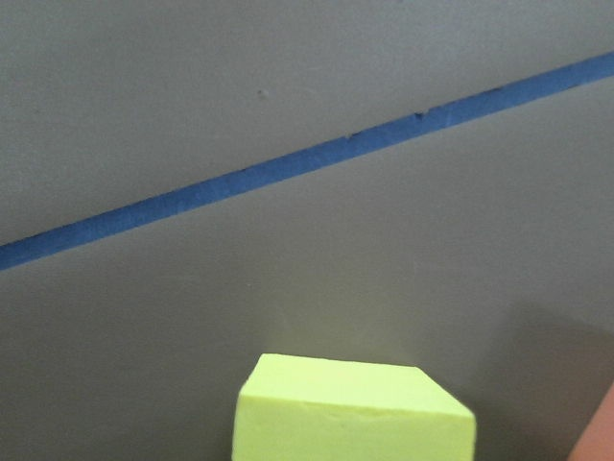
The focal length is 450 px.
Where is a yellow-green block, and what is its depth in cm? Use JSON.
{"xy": [305, 408], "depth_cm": 11.6}
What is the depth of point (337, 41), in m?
0.188
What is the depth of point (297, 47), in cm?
18.8
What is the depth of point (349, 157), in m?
0.183
